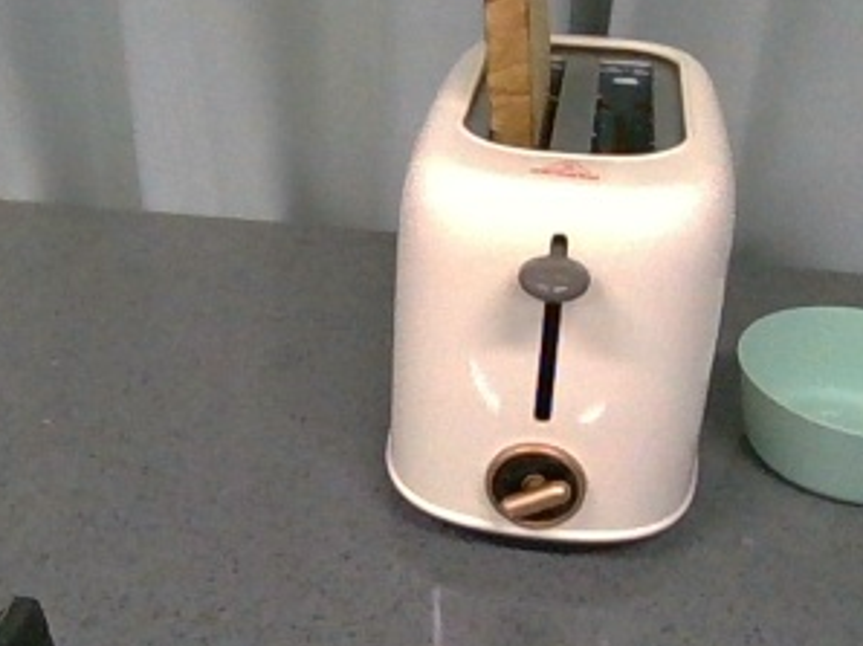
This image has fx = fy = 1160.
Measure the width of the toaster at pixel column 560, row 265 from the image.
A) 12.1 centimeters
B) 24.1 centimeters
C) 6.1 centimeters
A
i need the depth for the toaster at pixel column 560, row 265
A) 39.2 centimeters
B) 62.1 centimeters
A
